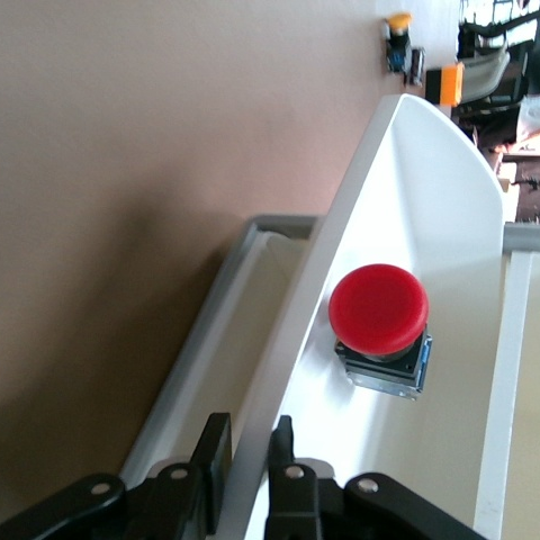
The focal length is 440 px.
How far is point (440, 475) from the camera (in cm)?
24.6
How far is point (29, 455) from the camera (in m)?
0.232
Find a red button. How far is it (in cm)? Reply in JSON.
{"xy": [379, 303], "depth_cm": 16.7}
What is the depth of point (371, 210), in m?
0.243
